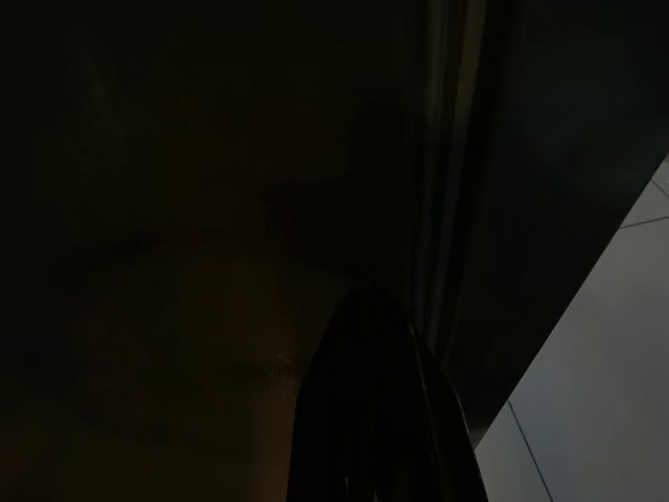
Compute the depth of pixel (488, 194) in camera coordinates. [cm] Approximately 8.4 cm.
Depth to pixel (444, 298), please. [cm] Approximately 10.7 cm.
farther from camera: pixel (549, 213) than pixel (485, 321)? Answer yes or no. No.
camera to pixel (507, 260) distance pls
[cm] Approximately 9.7 cm.
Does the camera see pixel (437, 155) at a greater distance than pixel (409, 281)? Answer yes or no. No.
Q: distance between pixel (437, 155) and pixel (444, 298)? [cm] Approximately 4.3 cm.
